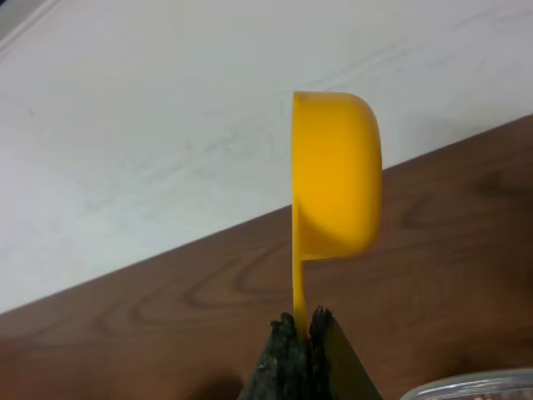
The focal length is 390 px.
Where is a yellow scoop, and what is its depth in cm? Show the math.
Position in the image: (337, 141)
Endpoints: (292, 214), (380, 214)
Size in the image = 380 - 292 = 88 px
True size ≈ 2.5 cm
Distance from the camera = focal length * true size / size in the image = 390 * 2.5 / 88 = 11.1 cm
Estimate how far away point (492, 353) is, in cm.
32.5
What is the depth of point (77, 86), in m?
0.425
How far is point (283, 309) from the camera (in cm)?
46.5
